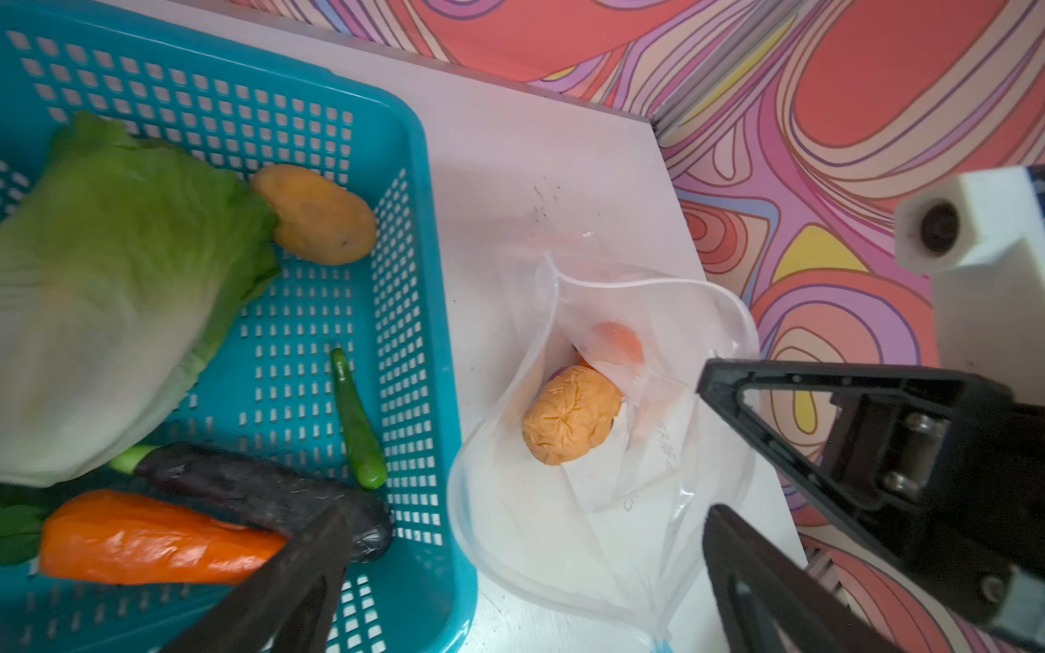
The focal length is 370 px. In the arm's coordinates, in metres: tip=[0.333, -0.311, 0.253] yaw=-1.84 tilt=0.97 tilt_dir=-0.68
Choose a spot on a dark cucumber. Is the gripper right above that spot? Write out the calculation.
Dark cucumber: at (361, 441)
Where the gripper would land: (377, 501)
Offset right in the image ≈ -0.014 m
Offset up in the image ≈ 0.039 m
Image right, in the arm's axes = (cos(yaw), sin(yaw)) = (cos(-1.84), sin(-1.84)) = (-0.266, -0.964)
Image up, in the arm's axes = (-sin(yaw), cos(yaw)) = (0.964, -0.266)
Move = offset right × image right + offset up × image up = -0.014 × (-0.266, -0.964) + 0.039 × (0.964, -0.266) = (0.041, 0.003) m
Target = tip + move = (0.333, -0.311) + (0.041, 0.003) = (0.374, -0.308) m
Distance to move = √(0.041² + 0.003²) = 0.041 m
Lined up (within 0.02 m)? 0.041 ≥ 0.02, so no
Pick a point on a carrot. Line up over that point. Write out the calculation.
Carrot: at (117, 538)
Where the gripper would land: (377, 501)
Offset right in the image ≈ -0.127 m
Offset up in the image ≈ -0.013 m
Image right, in the arm's axes = (cos(yaw), sin(yaw)) = (cos(-1.84), sin(-1.84)) = (-0.266, -0.964)
Image up, in the arm's axes = (-sin(yaw), cos(yaw)) = (0.964, -0.266)
Move = offset right × image right + offset up × image up = -0.127 × (-0.266, -0.964) + (-0.013) × (0.964, -0.266) = (0.021, 0.126) m
Target = tip + move = (0.333, -0.311) + (0.021, 0.126) = (0.354, -0.185) m
Distance to move = √(0.021² + 0.126²) = 0.128 m
Lined up to begin with (within 0.02 m)? 0.128 ≥ 0.02, so no
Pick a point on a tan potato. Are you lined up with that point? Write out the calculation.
Tan potato: at (328, 223)
Where the gripper would land: (377, 501)
Offset right in the image ≈ -0.064 m
Offset up in the image ≈ 0.180 m
Image right, in the arm's axes = (cos(yaw), sin(yaw)) = (cos(-1.84), sin(-1.84)) = (-0.266, -0.964)
Image up, in the arm's axes = (-sin(yaw), cos(yaw)) = (0.964, -0.266)
Move = offset right × image right + offset up × image up = -0.064 × (-0.266, -0.964) + 0.180 × (0.964, -0.266) = (0.191, 0.014) m
Target = tip + move = (0.333, -0.311) + (0.191, 0.014) = (0.524, -0.297) m
Distance to move = √(0.191² + 0.014²) = 0.192 m
Lined up (within 0.02 m)? 0.192 ≥ 0.02, so no
